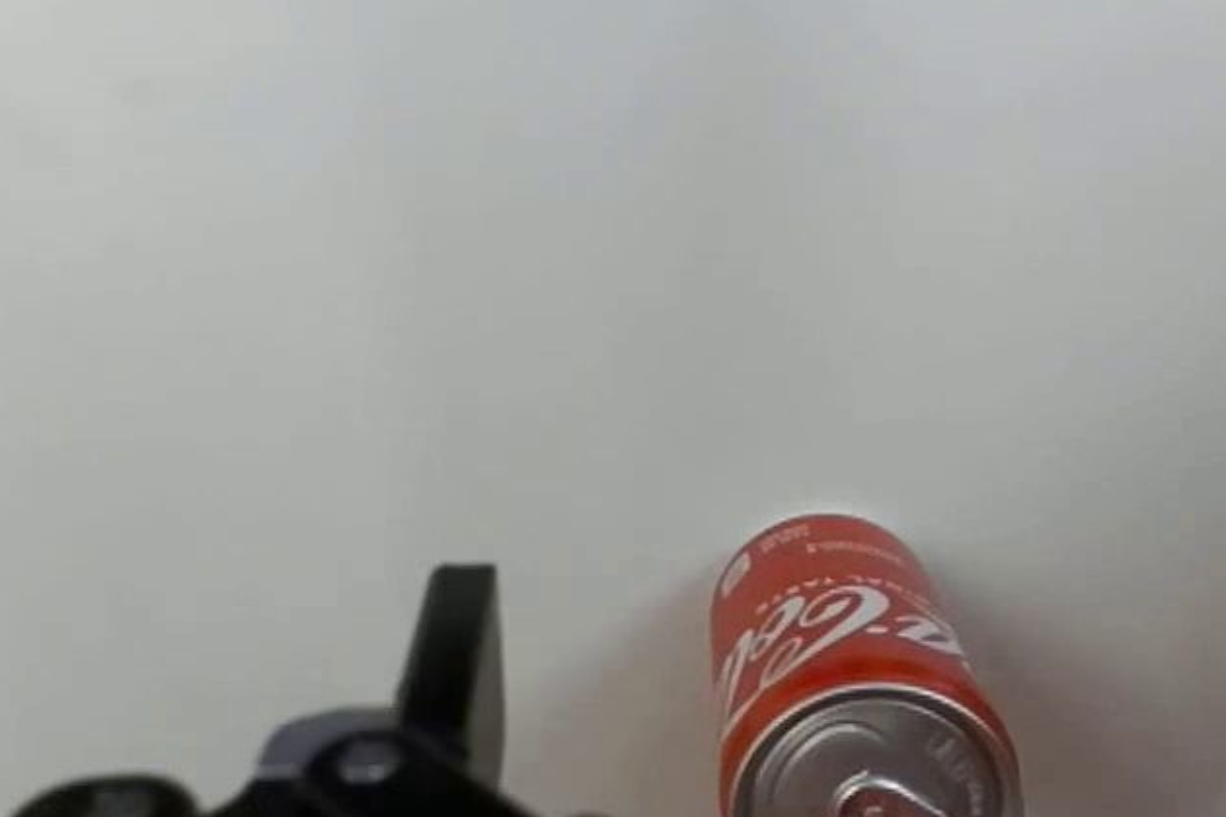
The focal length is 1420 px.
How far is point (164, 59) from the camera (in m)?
0.332
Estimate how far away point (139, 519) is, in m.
0.362
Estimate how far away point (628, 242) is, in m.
0.342
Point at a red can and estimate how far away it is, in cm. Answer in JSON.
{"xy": [831, 624], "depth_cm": 28.5}
